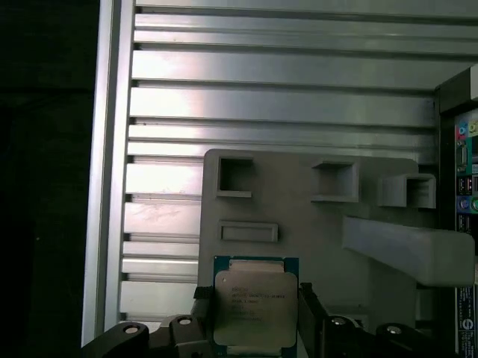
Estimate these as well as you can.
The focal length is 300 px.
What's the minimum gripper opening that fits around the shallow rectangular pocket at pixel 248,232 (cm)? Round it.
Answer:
2 centimeters.
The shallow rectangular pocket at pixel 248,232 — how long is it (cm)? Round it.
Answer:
5 centimeters.
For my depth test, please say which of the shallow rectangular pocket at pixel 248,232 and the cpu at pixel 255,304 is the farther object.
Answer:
The shallow rectangular pocket.
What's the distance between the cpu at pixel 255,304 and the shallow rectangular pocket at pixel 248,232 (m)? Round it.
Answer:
0.13 meters.
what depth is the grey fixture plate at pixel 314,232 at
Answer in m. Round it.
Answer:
0.29 meters.
